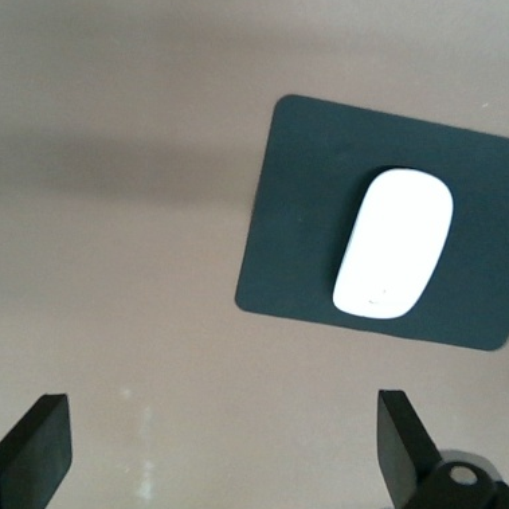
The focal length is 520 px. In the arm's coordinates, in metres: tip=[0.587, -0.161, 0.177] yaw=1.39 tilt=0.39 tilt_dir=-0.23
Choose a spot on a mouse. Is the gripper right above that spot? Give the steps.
Mouse: pixel (391, 243)
Spot straight below the gripper: (247, 167)
Offset right in the image ≈ 0.090 m
Offset up in the image ≈ -0.044 m
Image right, in the arm's axes = (cos(yaw), sin(yaw)) = (cos(1.39), sin(1.39)) = (0.180, 0.984)
Image up, in the arm's axes = (-sin(yaw), cos(yaw)) = (-0.984, 0.180)
Move = offset right × image right + offset up × image up = 0.090 × (0.180, 0.984) + (-0.044) × (-0.984, 0.180) = (0.059, 0.081) m
Target = tip + move = (0.587, -0.161) + (0.059, 0.081) = (0.646, -0.080) m
Length of the move = √(0.059² + 0.081²) = 0.100 m
Lined up (within 0.02 m)? 0.100 ≥ 0.02, so no
